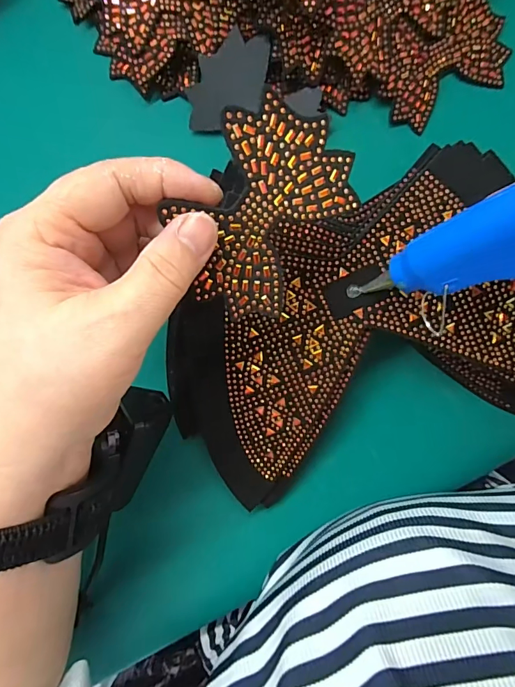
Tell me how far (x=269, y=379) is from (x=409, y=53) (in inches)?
8.16

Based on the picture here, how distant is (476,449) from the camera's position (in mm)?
266

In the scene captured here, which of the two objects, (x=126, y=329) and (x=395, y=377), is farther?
(x=395, y=377)

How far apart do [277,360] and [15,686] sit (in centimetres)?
19.1

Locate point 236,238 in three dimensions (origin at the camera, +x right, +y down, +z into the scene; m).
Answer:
(-0.008, -0.042, 0.163)

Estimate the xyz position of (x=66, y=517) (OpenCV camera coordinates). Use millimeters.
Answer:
(-78, 71, 167)

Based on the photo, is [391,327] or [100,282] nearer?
[100,282]

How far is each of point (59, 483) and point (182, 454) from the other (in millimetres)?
118

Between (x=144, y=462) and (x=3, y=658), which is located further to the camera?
(x=144, y=462)

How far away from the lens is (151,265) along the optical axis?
14.3 cm

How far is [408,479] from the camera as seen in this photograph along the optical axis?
0.27 m

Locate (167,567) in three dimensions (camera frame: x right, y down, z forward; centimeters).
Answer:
(-6.2, 15.5, 28.3)

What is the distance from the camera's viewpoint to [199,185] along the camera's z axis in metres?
0.15

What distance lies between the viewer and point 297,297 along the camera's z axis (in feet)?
0.72

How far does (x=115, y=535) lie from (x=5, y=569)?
0.13 meters

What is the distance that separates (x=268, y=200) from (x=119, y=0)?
0.17m

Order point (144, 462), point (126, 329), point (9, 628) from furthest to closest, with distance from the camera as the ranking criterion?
point (144, 462) → point (9, 628) → point (126, 329)

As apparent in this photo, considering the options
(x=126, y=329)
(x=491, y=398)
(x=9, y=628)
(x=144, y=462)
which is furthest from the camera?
(x=491, y=398)

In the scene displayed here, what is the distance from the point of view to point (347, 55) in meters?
0.23

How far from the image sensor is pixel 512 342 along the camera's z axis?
21.8 centimetres

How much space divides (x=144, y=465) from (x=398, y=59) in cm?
27.8

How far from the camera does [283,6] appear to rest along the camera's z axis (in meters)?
0.22

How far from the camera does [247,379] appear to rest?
0.746 ft
